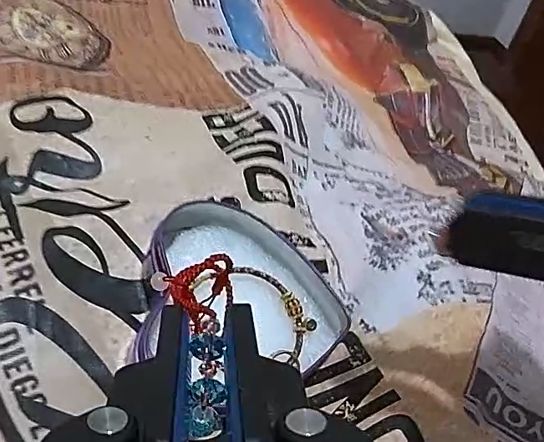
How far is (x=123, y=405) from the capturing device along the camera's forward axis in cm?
8.7

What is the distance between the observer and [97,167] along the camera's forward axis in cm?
30.0

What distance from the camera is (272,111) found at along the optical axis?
37.5 cm

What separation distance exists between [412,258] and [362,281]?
34 millimetres

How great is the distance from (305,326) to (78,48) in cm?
32.5

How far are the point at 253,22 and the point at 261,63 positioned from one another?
151 mm

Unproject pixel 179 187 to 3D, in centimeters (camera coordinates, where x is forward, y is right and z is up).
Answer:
(29.9, -5.4, 2.0)

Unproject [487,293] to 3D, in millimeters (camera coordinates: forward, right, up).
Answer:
(313, 141, -48)

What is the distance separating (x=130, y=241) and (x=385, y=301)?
144 millimetres

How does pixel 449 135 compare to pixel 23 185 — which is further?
pixel 449 135

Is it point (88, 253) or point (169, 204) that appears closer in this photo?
point (88, 253)

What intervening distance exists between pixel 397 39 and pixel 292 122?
12.35 inches

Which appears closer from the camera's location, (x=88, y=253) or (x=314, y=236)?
(x=88, y=253)

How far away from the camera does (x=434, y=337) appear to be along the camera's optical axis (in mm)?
257

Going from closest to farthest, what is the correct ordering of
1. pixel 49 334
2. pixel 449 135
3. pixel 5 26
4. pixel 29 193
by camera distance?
pixel 49 334
pixel 29 193
pixel 5 26
pixel 449 135

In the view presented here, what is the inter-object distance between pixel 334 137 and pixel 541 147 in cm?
161.9

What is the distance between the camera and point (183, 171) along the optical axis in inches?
12.42

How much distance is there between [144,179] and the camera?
0.305 meters

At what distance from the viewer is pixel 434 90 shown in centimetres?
57.8

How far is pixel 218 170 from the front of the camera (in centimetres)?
31.3

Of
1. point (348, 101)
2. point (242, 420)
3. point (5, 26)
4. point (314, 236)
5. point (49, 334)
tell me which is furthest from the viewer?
point (348, 101)

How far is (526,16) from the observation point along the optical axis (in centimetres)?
192.0

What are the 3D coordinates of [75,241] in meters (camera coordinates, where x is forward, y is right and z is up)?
(0.241, -0.097, -0.011)
